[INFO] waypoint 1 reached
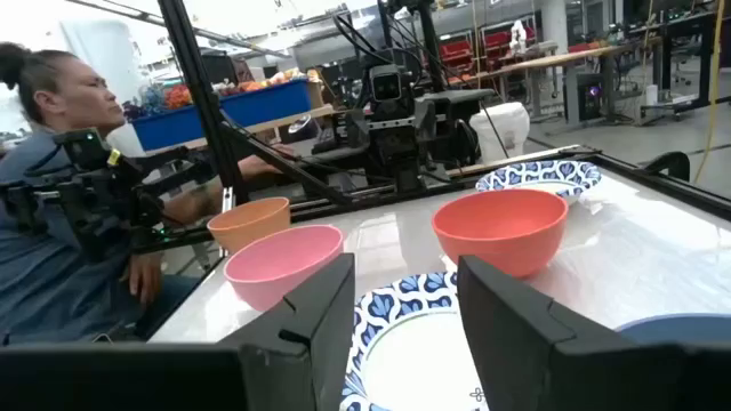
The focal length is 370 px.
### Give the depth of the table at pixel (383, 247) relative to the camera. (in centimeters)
55.9 cm

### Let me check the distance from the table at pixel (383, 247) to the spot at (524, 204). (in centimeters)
20.9 cm

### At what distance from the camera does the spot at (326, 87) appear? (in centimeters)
239.8 cm

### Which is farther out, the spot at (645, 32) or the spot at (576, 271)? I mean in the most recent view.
the spot at (645, 32)

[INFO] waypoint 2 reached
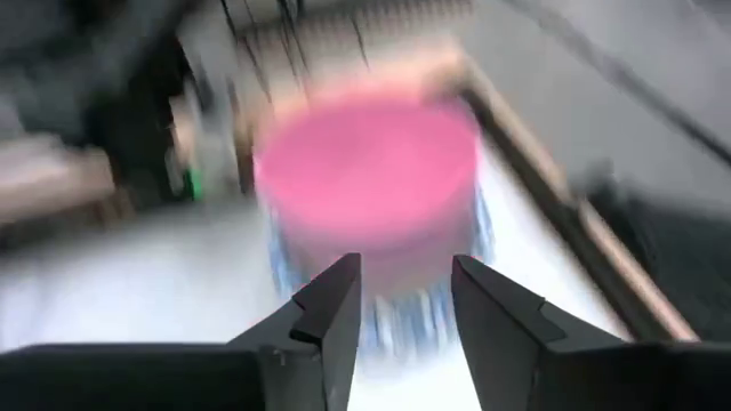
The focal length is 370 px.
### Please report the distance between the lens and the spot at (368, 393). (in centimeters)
31.7 cm

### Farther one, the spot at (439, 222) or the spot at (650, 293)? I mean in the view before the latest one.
the spot at (439, 222)

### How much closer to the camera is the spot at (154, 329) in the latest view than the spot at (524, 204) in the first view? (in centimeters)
14.4 cm

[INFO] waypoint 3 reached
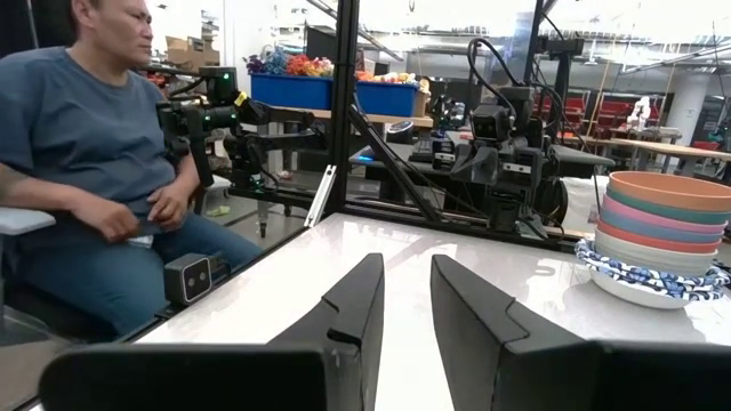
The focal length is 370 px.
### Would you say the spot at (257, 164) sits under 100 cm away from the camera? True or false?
true

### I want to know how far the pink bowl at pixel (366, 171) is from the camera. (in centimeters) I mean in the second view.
25.9 cm

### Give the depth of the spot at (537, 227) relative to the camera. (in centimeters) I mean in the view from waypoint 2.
36.8 cm

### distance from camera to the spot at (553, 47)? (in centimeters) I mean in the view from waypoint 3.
125.1 cm

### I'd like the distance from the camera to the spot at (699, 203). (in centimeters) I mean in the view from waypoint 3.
48.0 cm

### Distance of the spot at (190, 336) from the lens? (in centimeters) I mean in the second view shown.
33.5 cm

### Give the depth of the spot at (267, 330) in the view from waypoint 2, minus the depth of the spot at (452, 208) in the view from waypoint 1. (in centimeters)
-43.8 cm

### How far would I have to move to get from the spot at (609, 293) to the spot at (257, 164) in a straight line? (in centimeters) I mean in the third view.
72.0 cm

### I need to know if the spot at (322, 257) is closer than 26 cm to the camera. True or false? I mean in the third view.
false

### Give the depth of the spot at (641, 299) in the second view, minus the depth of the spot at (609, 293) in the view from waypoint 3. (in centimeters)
-22.2 cm

